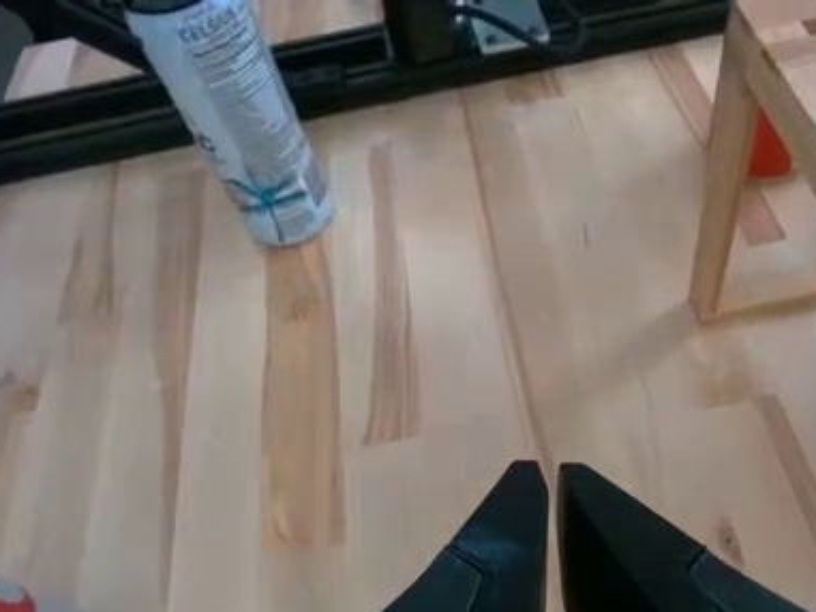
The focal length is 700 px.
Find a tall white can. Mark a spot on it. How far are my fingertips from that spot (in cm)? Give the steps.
Where the fingertips would meet: at (562, 498), depth ≈ 10.9 cm
Tall white can: at (234, 118), depth ≈ 35.9 cm
Forward = object depth − fingertip depth = 35.9 − 10.9 = 25.0 cm
Right of the fingertips ≈ -14.5 cm
Down from the fingertips ≈ -15.4 cm
Straight-line distance = √(forward² + right² + down²) = √(25.0² + (-14.5)² + (-15.4)²) = 32.7 cm
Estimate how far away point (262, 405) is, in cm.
37.8
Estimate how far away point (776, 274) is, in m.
0.380
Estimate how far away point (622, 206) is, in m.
0.425
